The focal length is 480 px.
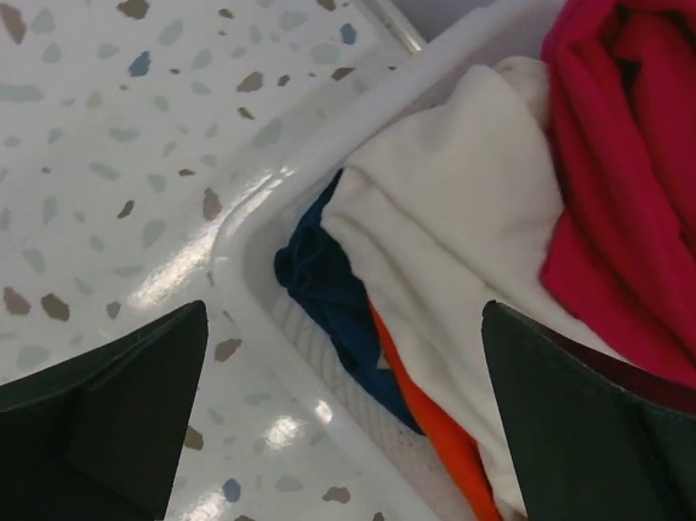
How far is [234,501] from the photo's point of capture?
0.316 meters

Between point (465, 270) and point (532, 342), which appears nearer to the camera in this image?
point (532, 342)

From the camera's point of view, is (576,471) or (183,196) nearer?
(576,471)

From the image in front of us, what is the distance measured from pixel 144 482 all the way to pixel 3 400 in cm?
4.2

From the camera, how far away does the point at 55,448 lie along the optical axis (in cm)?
7.3

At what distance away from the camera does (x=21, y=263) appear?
29.4 centimetres

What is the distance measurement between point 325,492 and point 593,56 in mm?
303

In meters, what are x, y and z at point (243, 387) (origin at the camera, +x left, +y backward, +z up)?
(0.070, -0.320, -0.085)

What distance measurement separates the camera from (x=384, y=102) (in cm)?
23.1

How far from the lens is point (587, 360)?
0.317ft

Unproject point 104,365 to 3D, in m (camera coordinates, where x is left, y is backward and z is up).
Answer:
(0.048, -0.093, -0.021)

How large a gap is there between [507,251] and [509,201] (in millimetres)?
22

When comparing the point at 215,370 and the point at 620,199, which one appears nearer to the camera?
the point at 620,199

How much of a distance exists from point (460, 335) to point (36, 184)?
27.3cm

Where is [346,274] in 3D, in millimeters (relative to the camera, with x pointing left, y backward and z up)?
(1, -279, -8)

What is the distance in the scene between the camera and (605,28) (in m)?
0.192

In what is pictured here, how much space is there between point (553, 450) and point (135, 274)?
27.8cm

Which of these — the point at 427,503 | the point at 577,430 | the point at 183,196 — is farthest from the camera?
the point at 183,196

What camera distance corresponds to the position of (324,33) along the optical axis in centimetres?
34.0

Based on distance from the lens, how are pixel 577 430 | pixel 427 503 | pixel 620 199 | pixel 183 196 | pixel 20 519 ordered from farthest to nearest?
pixel 183 196 → pixel 427 503 → pixel 620 199 → pixel 577 430 → pixel 20 519

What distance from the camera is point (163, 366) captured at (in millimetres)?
114

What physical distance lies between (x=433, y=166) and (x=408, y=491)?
156 millimetres

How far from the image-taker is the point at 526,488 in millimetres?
115
